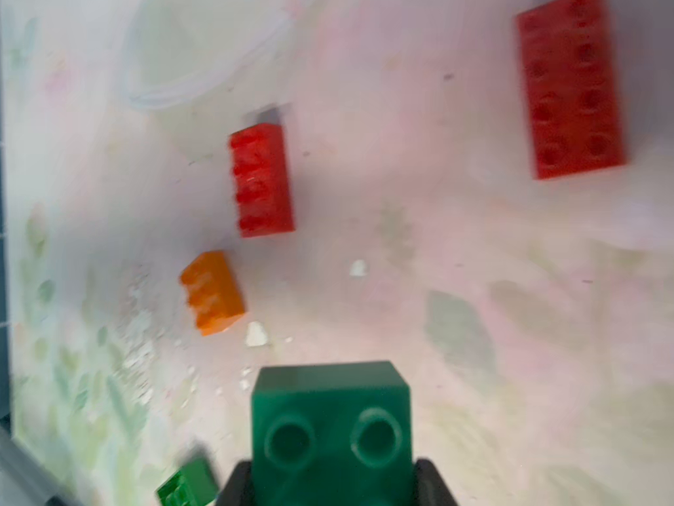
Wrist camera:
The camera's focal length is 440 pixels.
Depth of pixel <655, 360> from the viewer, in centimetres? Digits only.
18.2
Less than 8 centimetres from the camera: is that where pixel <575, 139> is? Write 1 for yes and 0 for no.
0
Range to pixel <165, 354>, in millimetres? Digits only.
385
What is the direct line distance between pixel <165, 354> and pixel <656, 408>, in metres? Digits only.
0.342
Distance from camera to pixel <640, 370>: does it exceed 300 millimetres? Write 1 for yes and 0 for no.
0
